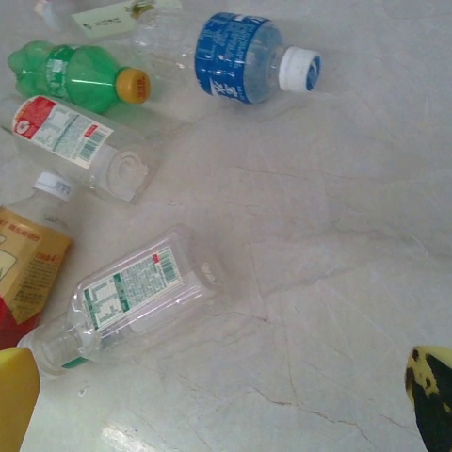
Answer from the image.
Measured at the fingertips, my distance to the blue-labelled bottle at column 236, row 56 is 236 millimeters.
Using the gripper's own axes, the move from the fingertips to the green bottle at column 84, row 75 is 122 millimeters left, 48 millimeters up and 293 millimeters forward.
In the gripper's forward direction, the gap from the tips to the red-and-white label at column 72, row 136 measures 234 millimeters.
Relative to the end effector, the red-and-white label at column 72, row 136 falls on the left.
